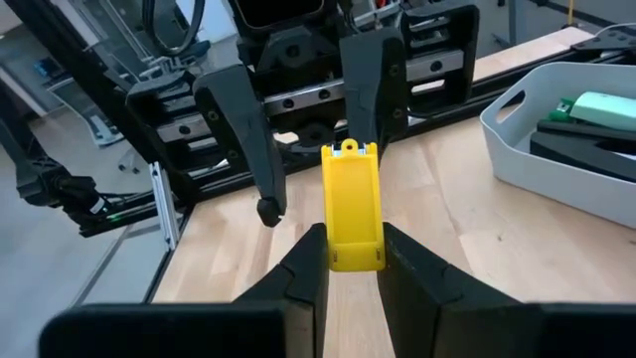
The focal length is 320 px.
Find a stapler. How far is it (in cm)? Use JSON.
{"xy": [354, 207], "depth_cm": 9.3}
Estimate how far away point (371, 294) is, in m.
0.334
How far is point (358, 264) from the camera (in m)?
0.090
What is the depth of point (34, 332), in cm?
184.5
